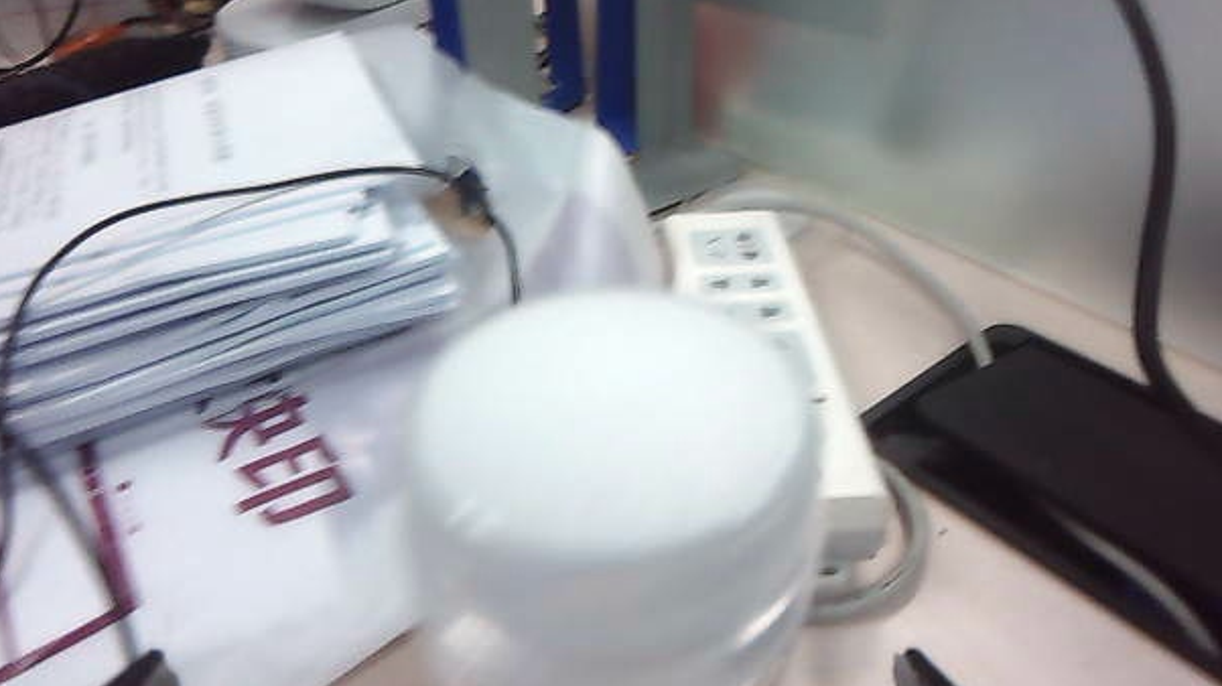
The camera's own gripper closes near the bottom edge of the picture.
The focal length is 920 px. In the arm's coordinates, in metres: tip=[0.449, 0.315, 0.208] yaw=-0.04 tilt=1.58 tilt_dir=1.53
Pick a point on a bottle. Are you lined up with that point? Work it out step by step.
Bottle: at (614, 445)
Where the gripper would land, going straight down: (532, 660)
Gap right in the image ≈ 0.010 m
Gap up in the image ≈ -0.002 m
Image right, in the arm's axes = (cos(yaw), sin(yaw)) = (cos(-0.04), sin(-0.04)) = (0.999, -0.040)
Image up, in the arm's axes = (-sin(yaw), cos(yaw)) = (0.040, 0.999)
Move = gap right * image right + gap up * image up = 0.010 * (0.999, -0.040) + (-0.002) * (0.040, 0.999) = (0.010, -0.002) m
Target = tip + move = (0.449, 0.315) + (0.010, -0.002) = (0.459, 0.313) m
Length of the move = sqrt(0.010^2 + (-0.002)^2) = 0.010 m
Lined up (within 0.02 m)? 0.010 < 0.02, so yes
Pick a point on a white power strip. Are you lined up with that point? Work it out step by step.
White power strip: at (735, 264)
Where the gripper would land, going straight down: (532, 660)
Gap right in the image ≈ 0.050 m
Gap up in the image ≈ 0.287 m
Image right, in the arm's axes = (cos(yaw), sin(yaw)) = (cos(-0.04), sin(-0.04)) = (0.999, -0.040)
Image up, in the arm's axes = (-sin(yaw), cos(yaw)) = (0.040, 0.999)
Move = gap right * image right + gap up * image up = 0.050 * (0.999, -0.040) + 0.287 * (0.040, 0.999) = (0.061, 0.285) m
Target = tip + move = (0.449, 0.315) + (0.061, 0.285) = (0.510, 0.600) m
Length of the move = sqrt(0.061^2 + 0.285^2) = 0.291 m
Lined up (within 0.02 m)? 0.291 >= 0.02, so no
